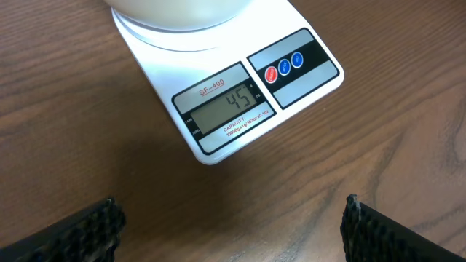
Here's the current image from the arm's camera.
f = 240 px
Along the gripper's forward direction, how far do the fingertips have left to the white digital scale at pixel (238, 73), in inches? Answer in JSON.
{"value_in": 5.0}

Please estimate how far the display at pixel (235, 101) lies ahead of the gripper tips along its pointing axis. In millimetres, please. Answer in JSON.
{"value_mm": 111}

